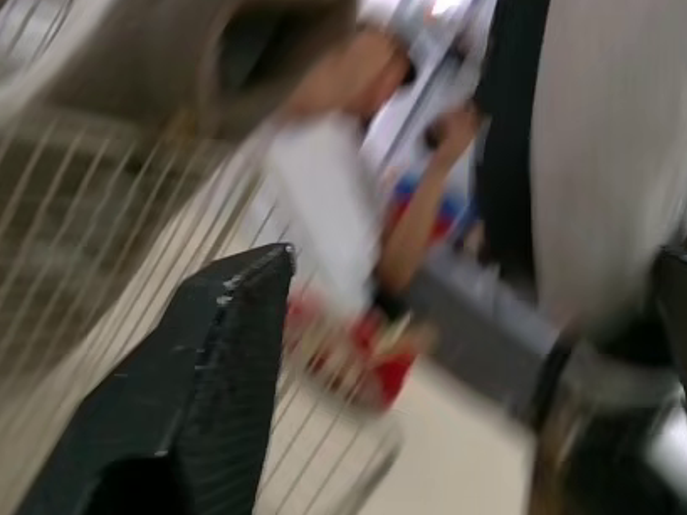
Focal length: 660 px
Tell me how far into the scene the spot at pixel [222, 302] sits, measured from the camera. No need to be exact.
3 inches

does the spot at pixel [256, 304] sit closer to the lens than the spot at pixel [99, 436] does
nope

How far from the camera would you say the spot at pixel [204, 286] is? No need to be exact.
3 inches

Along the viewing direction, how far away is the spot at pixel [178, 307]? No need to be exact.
3 inches

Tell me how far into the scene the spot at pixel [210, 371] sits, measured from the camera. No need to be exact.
3 inches

